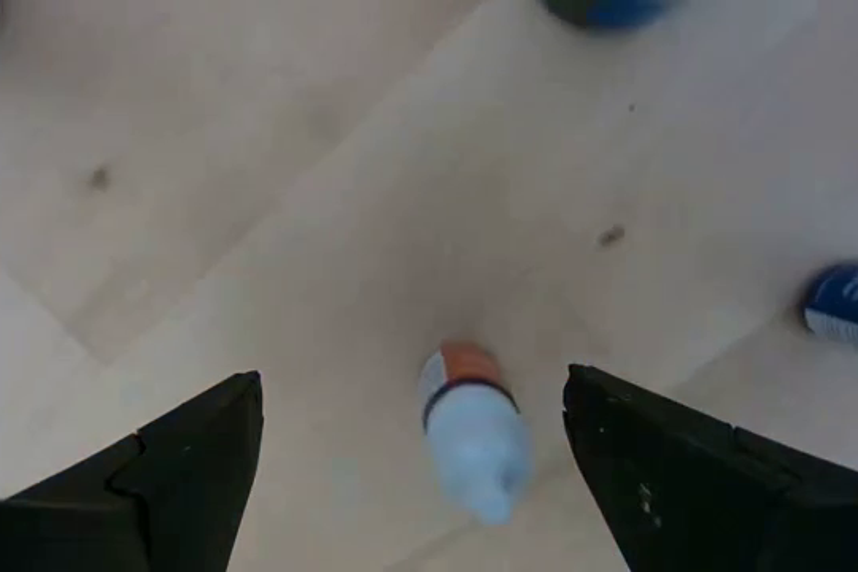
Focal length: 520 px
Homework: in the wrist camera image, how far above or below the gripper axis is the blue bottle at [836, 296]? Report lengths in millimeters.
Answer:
The up/down offset of the blue bottle at [836, 296] from the tool axis, in the gripper's frame, is 19 mm up.
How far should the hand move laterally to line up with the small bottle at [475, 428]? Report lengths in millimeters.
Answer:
The left/right displacement of the small bottle at [475, 428] relative to the tool tip is 9 mm right.
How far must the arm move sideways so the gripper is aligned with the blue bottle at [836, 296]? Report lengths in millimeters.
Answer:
The TCP must translate sideways to align with the blue bottle at [836, 296], by 86 mm right.
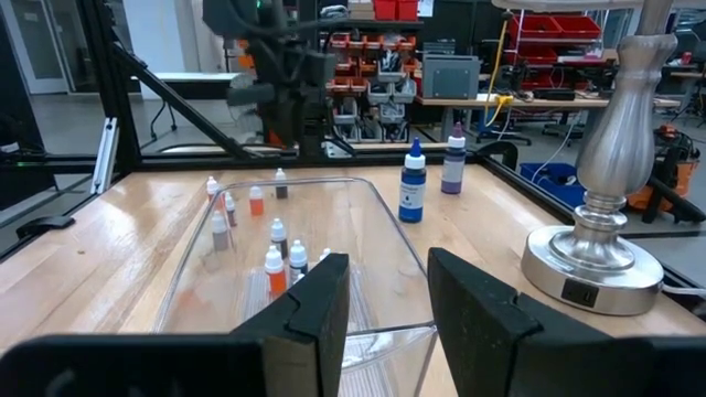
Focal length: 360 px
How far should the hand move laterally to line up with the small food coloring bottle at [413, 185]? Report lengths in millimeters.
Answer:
The left/right displacement of the small food coloring bottle at [413, 185] relative to the tool tip is 66 mm right.
